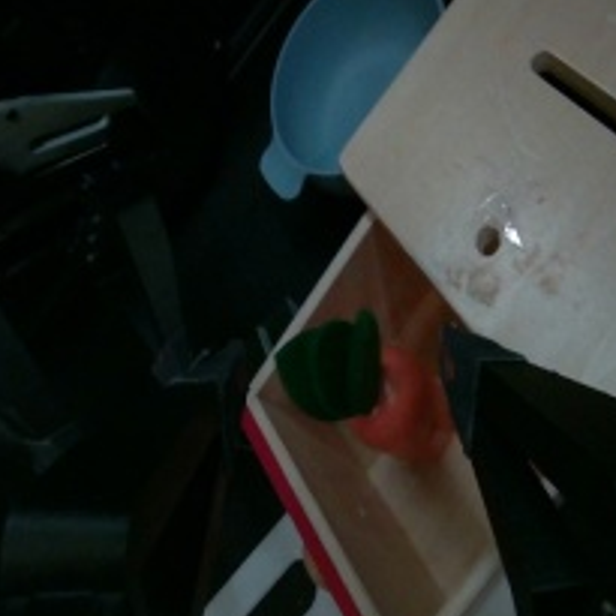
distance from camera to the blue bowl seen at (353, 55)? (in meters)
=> 0.349 m
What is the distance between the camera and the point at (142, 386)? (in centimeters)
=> 39.4 cm
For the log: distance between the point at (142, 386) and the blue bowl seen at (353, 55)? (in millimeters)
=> 259 mm
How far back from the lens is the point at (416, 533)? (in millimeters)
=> 258 mm
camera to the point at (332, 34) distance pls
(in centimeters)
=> 34.2 cm
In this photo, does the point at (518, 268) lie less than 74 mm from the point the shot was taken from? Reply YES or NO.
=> NO
